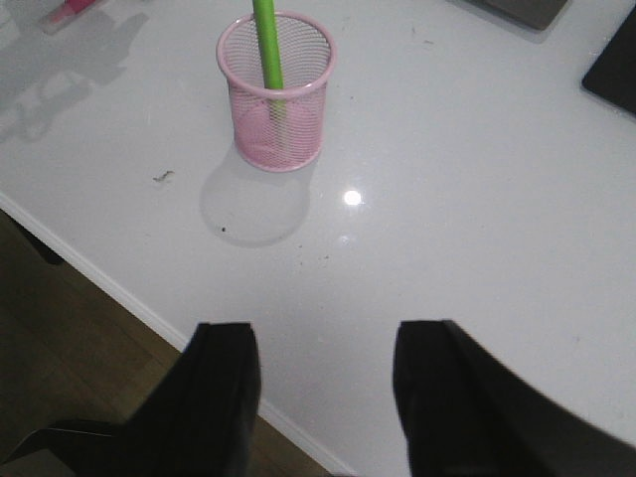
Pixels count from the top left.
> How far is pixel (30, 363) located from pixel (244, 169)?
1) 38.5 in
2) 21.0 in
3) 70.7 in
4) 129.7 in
1) 38.5 in
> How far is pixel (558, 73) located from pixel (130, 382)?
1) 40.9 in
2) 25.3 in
1) 40.9 in
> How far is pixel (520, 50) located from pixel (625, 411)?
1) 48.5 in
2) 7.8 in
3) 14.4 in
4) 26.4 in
3) 14.4 in
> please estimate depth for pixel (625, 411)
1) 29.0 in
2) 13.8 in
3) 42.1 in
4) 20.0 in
2) 13.8 in
